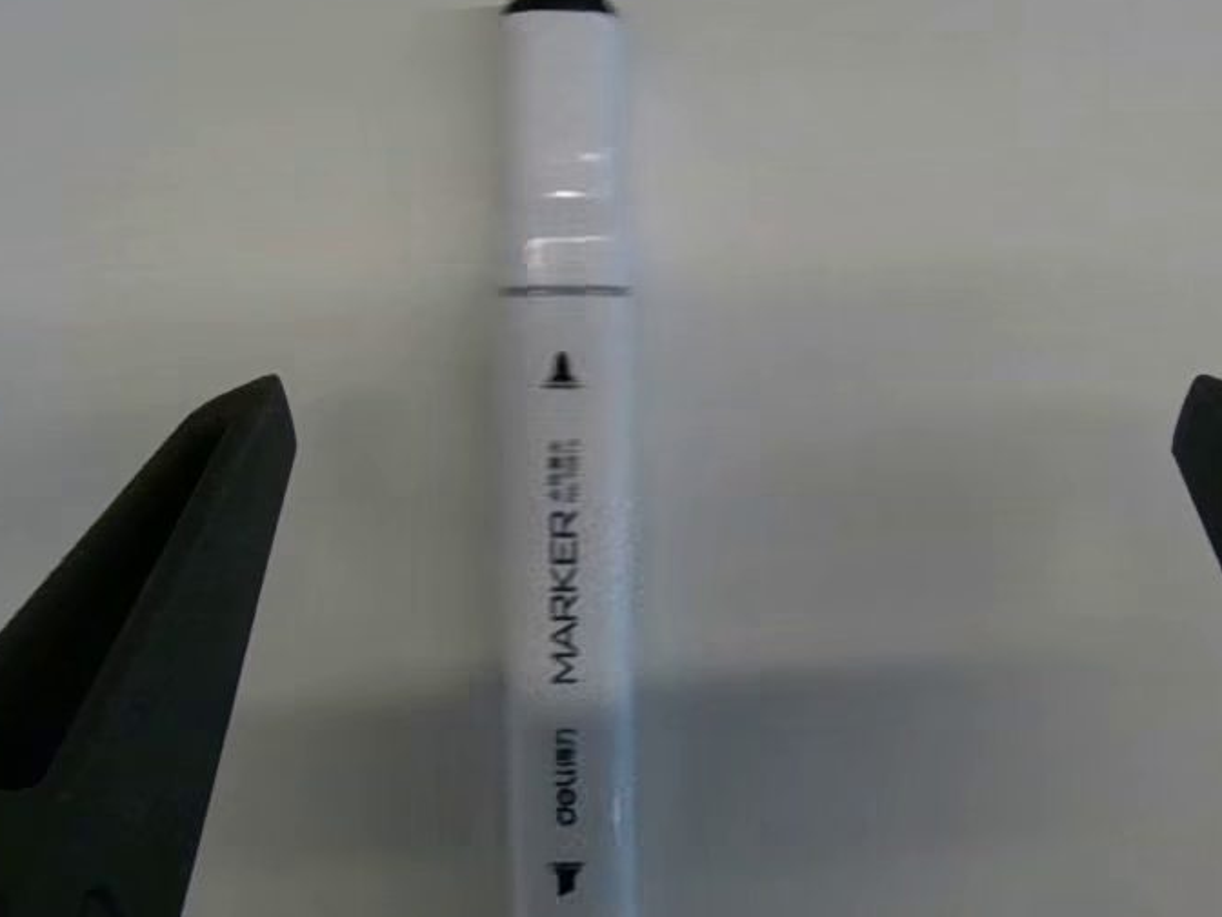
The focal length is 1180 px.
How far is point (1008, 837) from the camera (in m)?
0.166
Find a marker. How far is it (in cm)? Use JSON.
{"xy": [566, 282], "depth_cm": 13.8}
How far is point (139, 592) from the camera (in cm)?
9.1
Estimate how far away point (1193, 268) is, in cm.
16.1
